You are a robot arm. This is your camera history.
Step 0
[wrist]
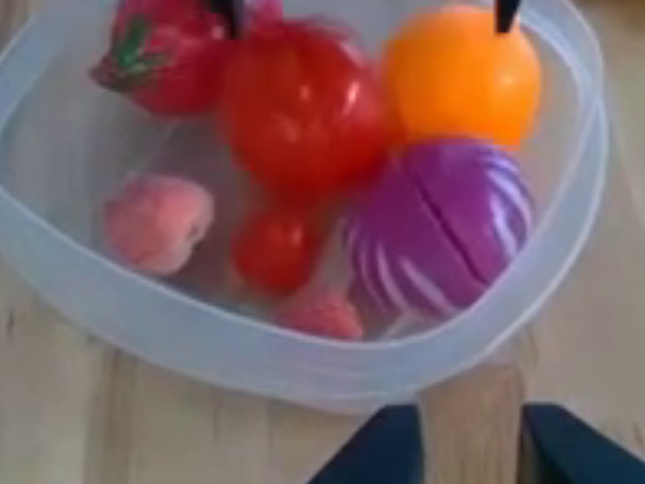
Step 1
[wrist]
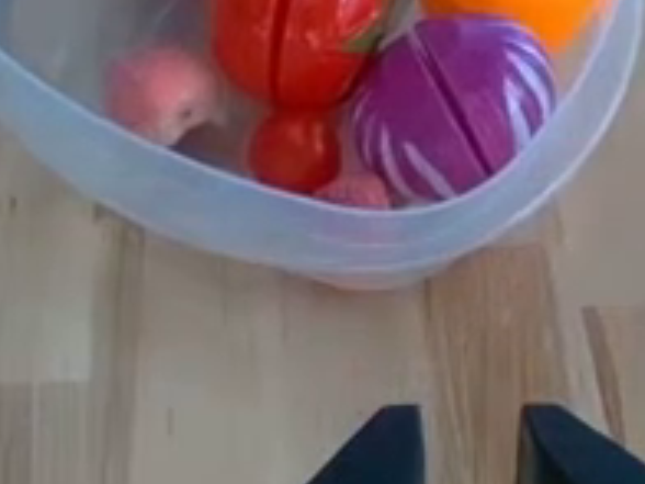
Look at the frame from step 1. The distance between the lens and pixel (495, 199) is two hundred seventy-two millimetres.
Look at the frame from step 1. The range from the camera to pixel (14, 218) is three hundred six millimetres.
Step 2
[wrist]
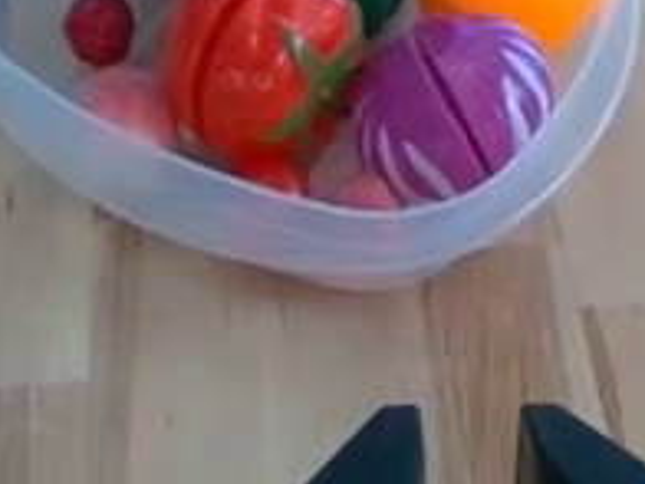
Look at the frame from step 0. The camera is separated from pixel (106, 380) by three hundred eleven millimetres.
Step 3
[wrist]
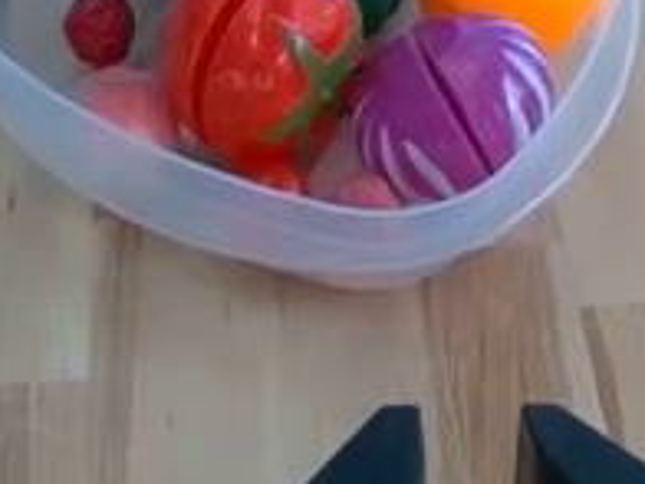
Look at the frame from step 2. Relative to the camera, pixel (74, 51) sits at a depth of three hundred twenty-five millimetres.
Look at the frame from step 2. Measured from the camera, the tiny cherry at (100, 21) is three hundred twenty millimetres away.
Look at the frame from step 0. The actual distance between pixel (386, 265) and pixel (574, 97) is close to ninety-four millimetres.
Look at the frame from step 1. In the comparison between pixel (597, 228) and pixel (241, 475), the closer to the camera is pixel (241, 475).
